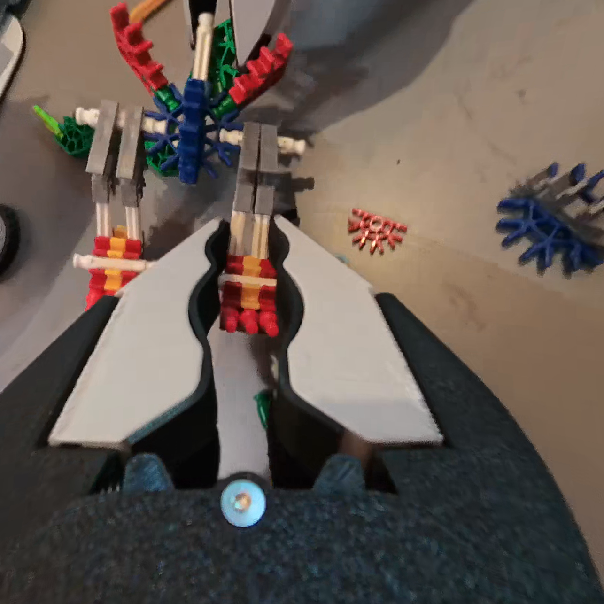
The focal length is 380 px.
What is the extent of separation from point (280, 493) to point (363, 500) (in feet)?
0.037

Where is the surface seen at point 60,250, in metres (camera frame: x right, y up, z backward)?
(-0.131, 0.028, -0.185)

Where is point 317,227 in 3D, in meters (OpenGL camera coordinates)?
(0.005, 0.033, -0.163)

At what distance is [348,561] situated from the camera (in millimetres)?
51

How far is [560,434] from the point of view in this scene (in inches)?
5.61

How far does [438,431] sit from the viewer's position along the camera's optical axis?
7.1cm

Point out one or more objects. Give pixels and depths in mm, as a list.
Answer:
- grey table (507, 371): 147 mm
- multicoloured rod-and-connector toy model (189, 132): 121 mm

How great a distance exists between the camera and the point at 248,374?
6.38 inches

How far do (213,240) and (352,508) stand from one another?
3.21 inches

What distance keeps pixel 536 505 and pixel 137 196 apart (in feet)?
0.449

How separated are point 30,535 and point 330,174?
0.152 meters

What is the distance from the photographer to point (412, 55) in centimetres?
16.2

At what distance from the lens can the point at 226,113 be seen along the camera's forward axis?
13.1cm

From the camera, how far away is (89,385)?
0.069m

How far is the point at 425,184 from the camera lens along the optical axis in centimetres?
15.7
